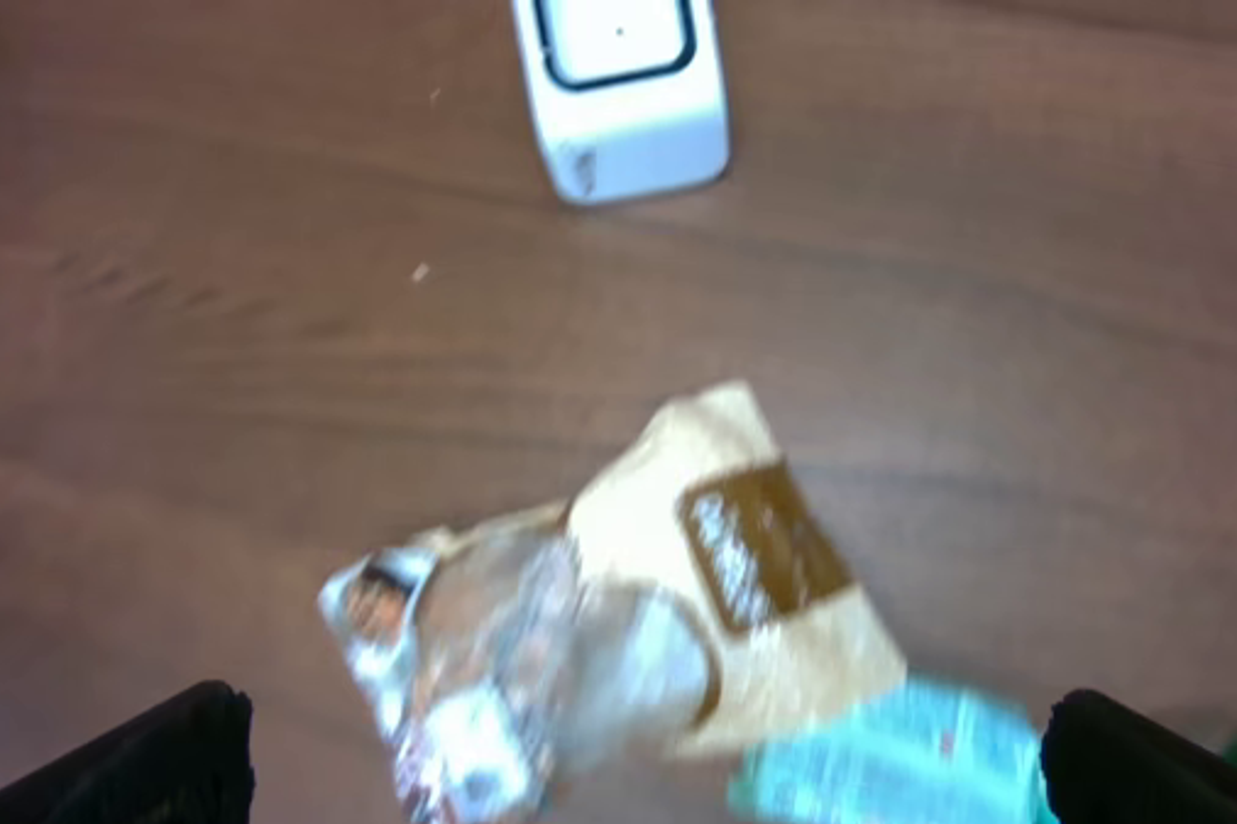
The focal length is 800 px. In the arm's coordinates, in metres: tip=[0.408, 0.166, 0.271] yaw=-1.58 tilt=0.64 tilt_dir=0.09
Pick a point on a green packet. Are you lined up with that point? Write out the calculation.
Green packet: at (910, 783)
Where the gripper would land if it went straight down: (714, 642)
Gap right in the picture ~ 0.081 m
Gap up in the picture ~ -0.056 m
Picture right, in the arm's axes = (cos(yaw), sin(yaw)) = (cos(-1.58), sin(-1.58)) = (-0.009, -1.000)
Picture up, in the arm's axes = (-sin(yaw), cos(yaw)) = (1.000, -0.009)
Move = gap right * picture right + gap up * picture up = 0.081 * (-0.009, -1.000) + (-0.056) * (1.000, -0.009) = (-0.057, -0.080) m
Target = tip + move = (0.408, 0.166) + (-0.057, -0.080) = (0.351, 0.086) m
Distance to move = sqrt((-0.057)**2 + (-0.080)**2) = 0.098 m
Lined up (within 0.02 m)? 0.098 >= 0.02, so no
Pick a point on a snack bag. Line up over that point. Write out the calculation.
Snack bag: at (644, 622)
Where the gripper would land if it went straight down: (714, 642)
Gap right in the picture ~ -0.031 m
Gap up in the picture ~ 0.008 m
Picture right, in the arm's axes = (cos(yaw), sin(yaw)) = (cos(-1.58), sin(-1.58)) = (-0.009, -1.000)
Picture up, in the arm's axes = (-sin(yaw), cos(yaw)) = (1.000, -0.009)
Move = gap right * picture right + gap up * picture up = -0.031 * (-0.009, -1.000) + 0.008 * (1.000, -0.009) = (0.008, 0.031) m
Target = tip + move = (0.408, 0.166) + (0.008, 0.031) = (0.416, 0.197) m
Distance to move = sqrt(0.008**2 + 0.031**2) = 0.032 m
Lined up to begin with (within 0.02 m)? 0.032 >= 0.02, so no
